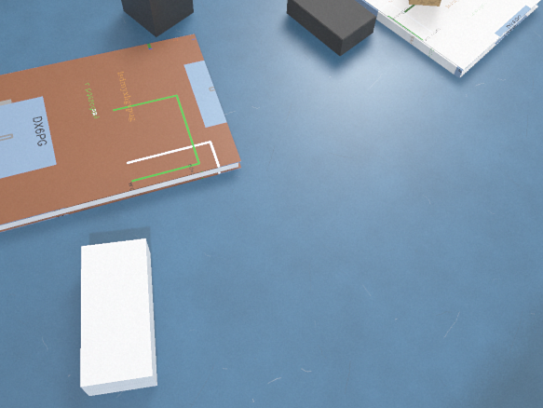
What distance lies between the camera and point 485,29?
23.60 inches

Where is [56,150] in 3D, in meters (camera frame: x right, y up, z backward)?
(-0.169, 0.043, -0.524)

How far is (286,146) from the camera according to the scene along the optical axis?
0.544m

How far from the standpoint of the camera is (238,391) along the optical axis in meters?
0.447

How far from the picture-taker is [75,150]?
1.720 feet

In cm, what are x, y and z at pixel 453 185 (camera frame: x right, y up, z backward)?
(14.9, 1.5, -52.9)

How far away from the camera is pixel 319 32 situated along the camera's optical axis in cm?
59.3

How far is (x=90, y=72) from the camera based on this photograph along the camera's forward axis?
56.3 centimetres

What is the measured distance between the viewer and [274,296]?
48.0cm

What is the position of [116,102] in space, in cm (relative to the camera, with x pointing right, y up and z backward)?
(-12.8, 8.5, -54.8)

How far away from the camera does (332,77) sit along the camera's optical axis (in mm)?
581

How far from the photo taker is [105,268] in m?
0.461
